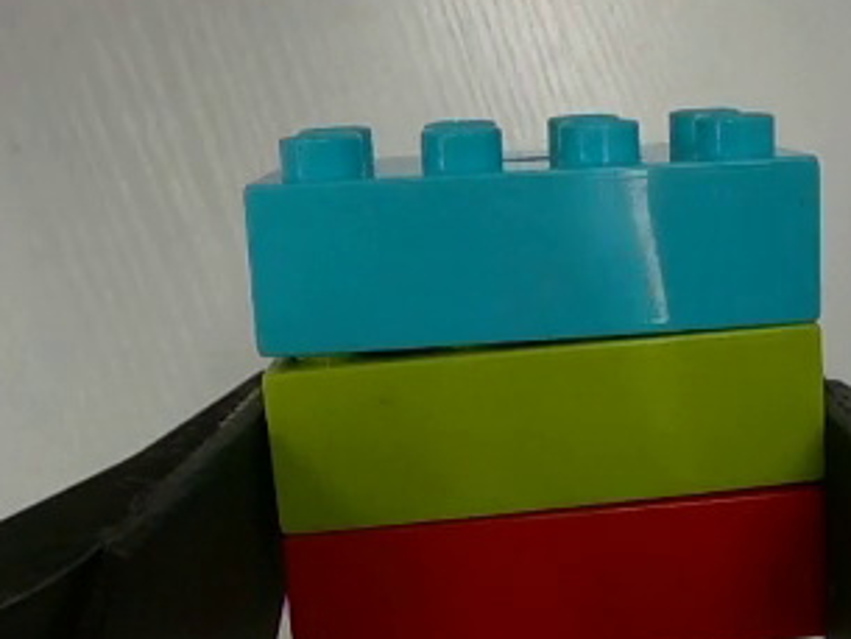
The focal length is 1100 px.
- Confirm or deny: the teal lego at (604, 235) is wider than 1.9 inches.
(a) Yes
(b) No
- b
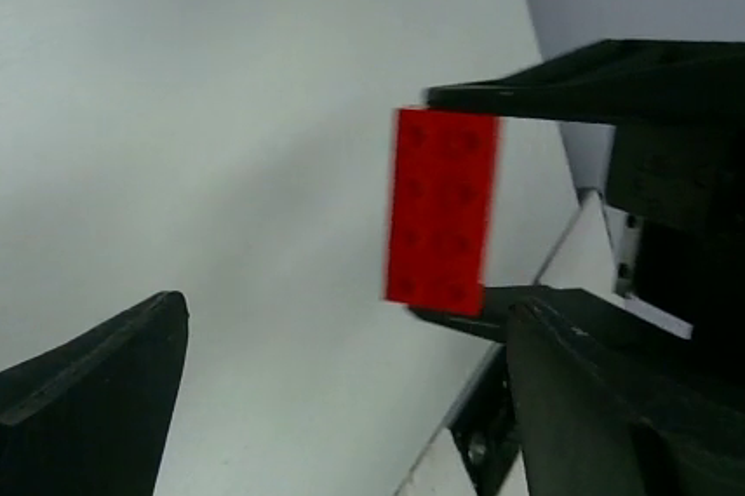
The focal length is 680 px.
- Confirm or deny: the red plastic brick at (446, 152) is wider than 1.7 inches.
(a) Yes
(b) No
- b
